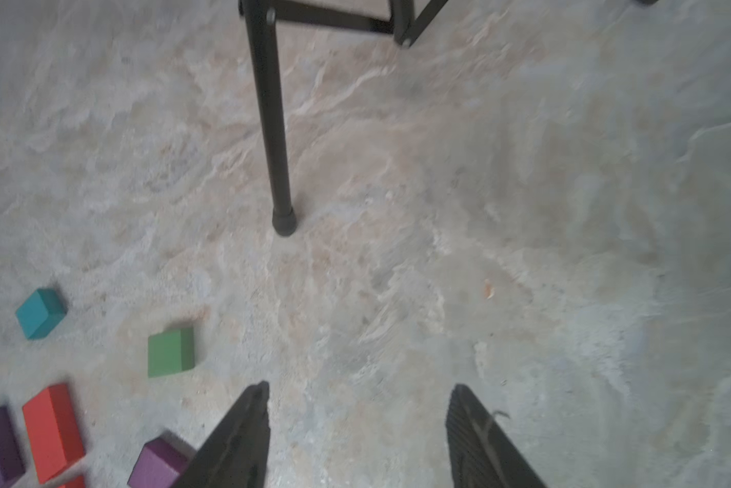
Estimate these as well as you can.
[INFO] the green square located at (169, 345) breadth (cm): 3.6
